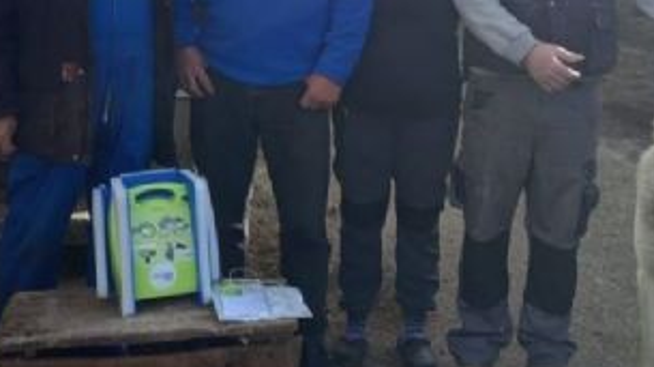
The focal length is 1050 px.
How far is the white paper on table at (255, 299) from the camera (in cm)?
321.3
